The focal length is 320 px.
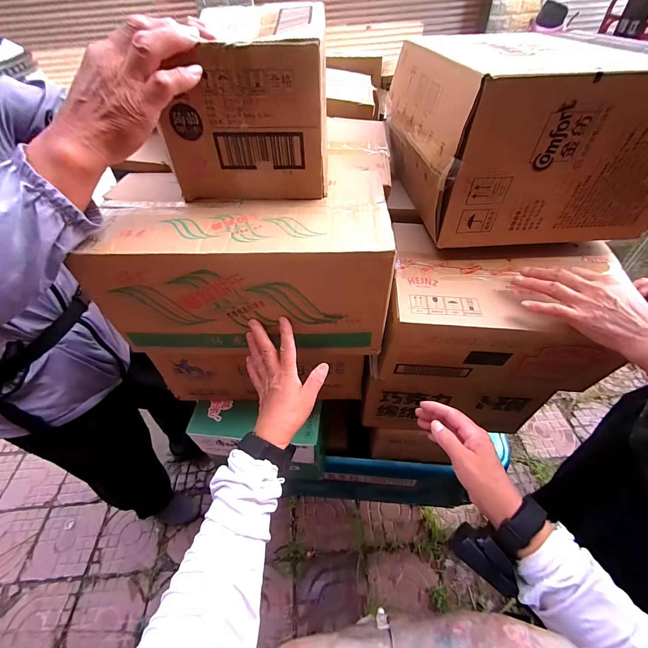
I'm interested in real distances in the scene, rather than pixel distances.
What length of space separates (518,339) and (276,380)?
34.9 centimetres

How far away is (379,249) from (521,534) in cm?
33.6

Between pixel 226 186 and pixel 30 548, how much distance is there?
1.645 meters

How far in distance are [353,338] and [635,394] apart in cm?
68.2

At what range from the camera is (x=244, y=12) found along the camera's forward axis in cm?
51.1

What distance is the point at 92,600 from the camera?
1106 mm

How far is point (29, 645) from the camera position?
1036 mm

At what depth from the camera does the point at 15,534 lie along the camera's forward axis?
49.47 inches

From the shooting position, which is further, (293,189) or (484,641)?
(293,189)

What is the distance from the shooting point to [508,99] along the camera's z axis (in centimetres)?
35.5

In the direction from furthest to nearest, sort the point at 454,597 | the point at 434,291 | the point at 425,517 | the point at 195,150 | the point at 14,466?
the point at 14,466
the point at 425,517
the point at 454,597
the point at 434,291
the point at 195,150

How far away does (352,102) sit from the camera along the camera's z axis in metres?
0.663

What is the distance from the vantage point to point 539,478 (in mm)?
1266

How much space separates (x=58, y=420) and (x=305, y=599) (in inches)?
38.13

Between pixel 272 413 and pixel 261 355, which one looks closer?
pixel 272 413

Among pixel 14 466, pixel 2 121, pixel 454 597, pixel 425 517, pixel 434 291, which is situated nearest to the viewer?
pixel 434 291

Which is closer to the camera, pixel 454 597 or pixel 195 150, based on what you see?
pixel 195 150

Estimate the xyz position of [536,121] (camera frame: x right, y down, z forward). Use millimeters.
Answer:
(252, -240, 375)

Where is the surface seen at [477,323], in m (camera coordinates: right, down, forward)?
(0.215, -0.001, 0.443)

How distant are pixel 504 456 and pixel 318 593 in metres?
0.794

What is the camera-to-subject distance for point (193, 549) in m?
0.337

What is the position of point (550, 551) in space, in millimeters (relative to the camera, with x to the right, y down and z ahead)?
(227, 228, 317)

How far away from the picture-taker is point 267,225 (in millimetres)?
397
